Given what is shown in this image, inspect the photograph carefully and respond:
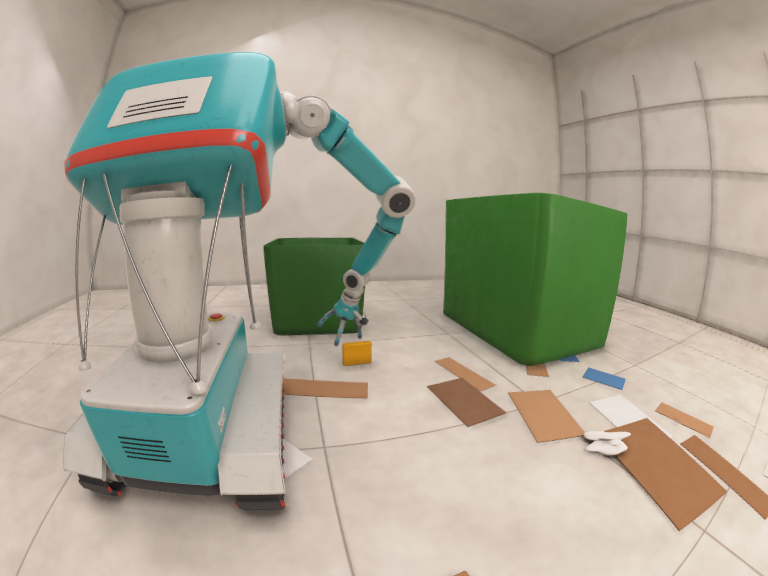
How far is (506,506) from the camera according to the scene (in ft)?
1.417

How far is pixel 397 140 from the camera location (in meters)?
2.242

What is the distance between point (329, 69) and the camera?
6.435ft

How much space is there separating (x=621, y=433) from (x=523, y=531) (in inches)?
14.74

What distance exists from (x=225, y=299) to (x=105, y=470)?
1.548 m

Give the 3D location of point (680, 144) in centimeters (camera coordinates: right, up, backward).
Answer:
(226.0, 109.4, -136.5)

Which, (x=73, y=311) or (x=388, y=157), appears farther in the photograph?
(x=388, y=157)

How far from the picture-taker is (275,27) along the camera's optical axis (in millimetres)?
1741

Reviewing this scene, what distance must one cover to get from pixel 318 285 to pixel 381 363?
410 mm

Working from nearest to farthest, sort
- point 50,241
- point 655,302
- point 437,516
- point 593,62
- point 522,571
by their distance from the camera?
point 522,571, point 437,516, point 50,241, point 655,302, point 593,62

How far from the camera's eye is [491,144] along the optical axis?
2.463 meters

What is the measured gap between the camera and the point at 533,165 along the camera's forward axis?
2.630m

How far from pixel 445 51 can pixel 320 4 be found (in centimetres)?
118.6

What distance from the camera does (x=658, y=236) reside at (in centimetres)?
172.6

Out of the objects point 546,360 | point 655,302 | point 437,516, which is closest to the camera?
point 437,516

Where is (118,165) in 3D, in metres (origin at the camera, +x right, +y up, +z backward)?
(-0.432, 0.199, -0.339)

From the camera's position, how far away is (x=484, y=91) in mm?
2331

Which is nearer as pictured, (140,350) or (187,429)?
(187,429)

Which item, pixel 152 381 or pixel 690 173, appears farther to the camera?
pixel 690 173

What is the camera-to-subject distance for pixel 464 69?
87.98 inches

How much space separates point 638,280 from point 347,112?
8.971 feet

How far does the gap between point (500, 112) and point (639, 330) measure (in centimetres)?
221.9

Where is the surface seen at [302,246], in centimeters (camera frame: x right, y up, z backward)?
(-31.6, 16.1, -115.5)
